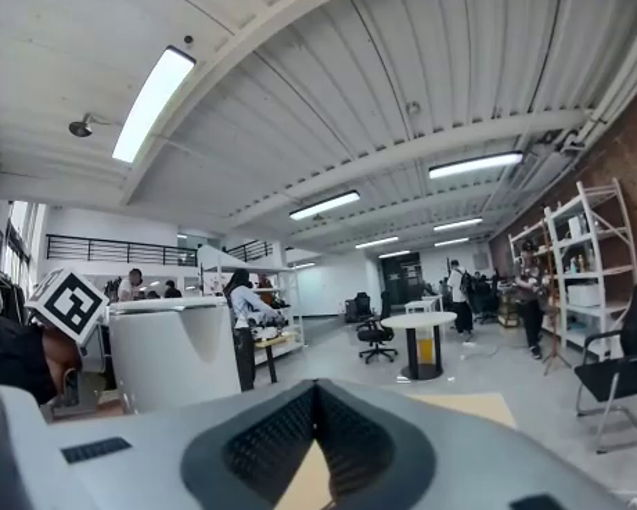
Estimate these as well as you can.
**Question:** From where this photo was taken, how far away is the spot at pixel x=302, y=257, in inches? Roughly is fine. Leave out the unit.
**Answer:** 217

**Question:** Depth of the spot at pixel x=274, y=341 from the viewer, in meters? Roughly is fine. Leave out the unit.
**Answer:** 2.32

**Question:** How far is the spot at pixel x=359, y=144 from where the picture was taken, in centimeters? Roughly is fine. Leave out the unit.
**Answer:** 236

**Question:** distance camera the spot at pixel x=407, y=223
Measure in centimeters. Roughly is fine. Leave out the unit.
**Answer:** 506

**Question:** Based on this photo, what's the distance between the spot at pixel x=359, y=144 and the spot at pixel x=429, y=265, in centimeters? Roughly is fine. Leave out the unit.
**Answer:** 401

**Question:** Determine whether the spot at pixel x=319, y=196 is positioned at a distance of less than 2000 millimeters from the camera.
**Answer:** no

